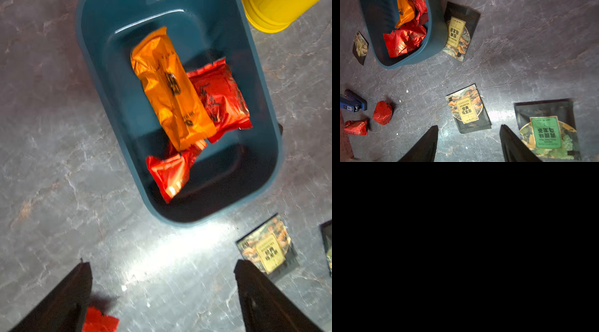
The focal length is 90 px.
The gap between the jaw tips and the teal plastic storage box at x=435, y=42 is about 13.8 centimeters.
